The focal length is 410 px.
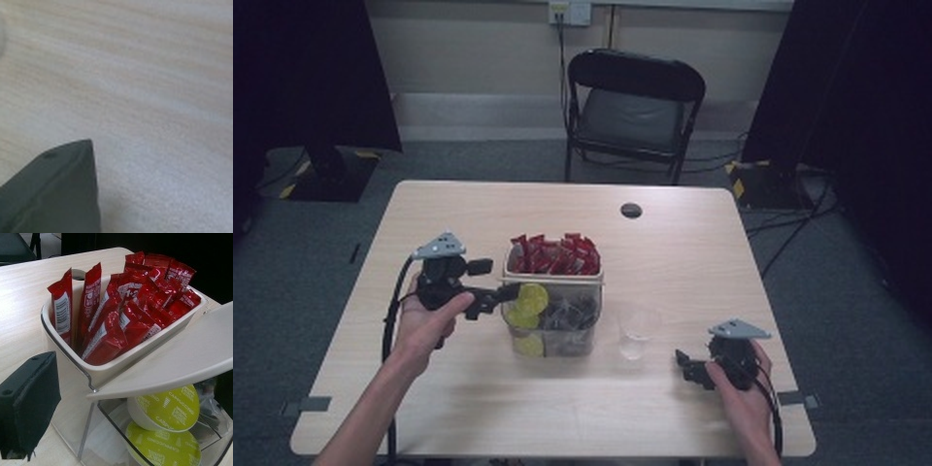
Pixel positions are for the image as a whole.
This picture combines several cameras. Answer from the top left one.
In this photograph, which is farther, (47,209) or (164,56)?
(164,56)

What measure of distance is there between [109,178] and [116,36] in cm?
5.1

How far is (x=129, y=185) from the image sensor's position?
11.2 cm

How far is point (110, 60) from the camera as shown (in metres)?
0.137

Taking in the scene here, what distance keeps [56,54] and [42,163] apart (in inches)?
2.43

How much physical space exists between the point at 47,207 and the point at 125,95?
5.7cm

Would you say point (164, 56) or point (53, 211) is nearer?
point (53, 211)

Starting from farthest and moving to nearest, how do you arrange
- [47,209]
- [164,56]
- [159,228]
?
[164,56], [159,228], [47,209]

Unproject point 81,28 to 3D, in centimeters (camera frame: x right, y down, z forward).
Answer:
(-1.1, -3.0, 14.6)

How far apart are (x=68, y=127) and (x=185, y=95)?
0.118 ft

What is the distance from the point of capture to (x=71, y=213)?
0.283ft

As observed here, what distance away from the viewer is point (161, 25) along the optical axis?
0.140 metres

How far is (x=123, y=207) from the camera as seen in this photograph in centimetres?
10.9

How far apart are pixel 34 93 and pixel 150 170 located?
0.150ft

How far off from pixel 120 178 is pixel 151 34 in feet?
0.171

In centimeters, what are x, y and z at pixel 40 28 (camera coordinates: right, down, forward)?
(-2.4, -2.9, 15.0)

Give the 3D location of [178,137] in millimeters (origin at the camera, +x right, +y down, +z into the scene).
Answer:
(18, 6, 117)

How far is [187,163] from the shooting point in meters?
0.112

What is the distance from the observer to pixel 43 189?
0.258ft

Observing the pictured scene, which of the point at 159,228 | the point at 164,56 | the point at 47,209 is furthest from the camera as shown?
the point at 164,56

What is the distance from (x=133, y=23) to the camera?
0.143 meters

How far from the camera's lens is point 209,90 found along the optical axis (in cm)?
12.2
